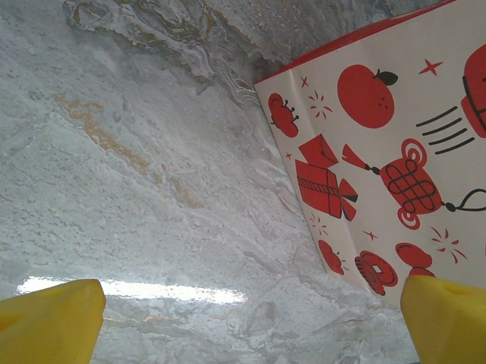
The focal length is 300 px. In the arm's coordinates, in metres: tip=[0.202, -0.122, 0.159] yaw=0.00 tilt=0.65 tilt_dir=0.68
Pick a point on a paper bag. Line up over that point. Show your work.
Paper bag: pixel (377, 115)
Where the gripper would land: (149, 219)
Gap right in the picture ~ 0.101 m
Gap up in the picture ~ 0.068 m
Picture right, in the arm's axes = (cos(yaw), sin(yaw)) = (cos(0.00), sin(0.00)) = (1.000, 0.000)
Picture up, in the arm's axes = (-sin(yaw), cos(yaw)) = (0.000, 1.000)
Move = gap right * picture right + gap up * picture up = 0.101 * (1.000, 0.000) + 0.068 * (0.000, 1.000) = (0.101, 0.068) m
Target = tip + move = (0.202, -0.122) + (0.101, 0.068) = (0.303, -0.054) m
Length of the move = sqrt(0.101**2 + 0.068**2) = 0.122 m
Lined up already (within 0.02 m)? 0.122 >= 0.02, so no
